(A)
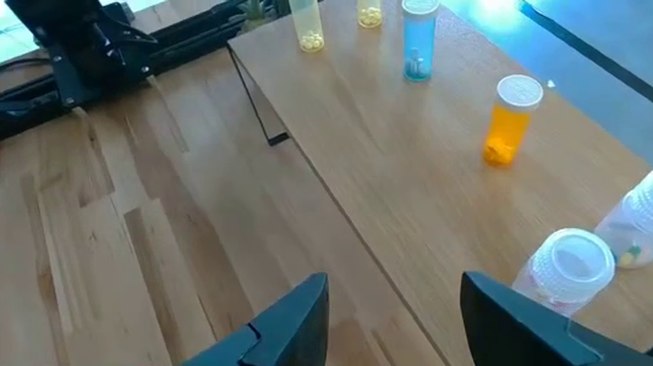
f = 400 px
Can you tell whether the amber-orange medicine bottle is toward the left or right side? right
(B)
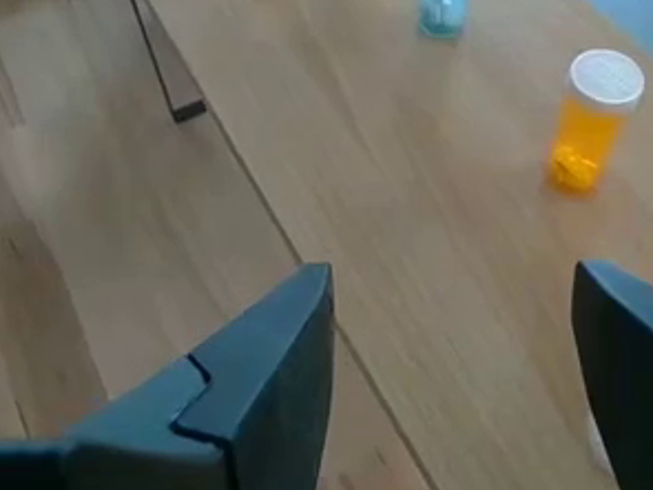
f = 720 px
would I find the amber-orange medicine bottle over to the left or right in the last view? right
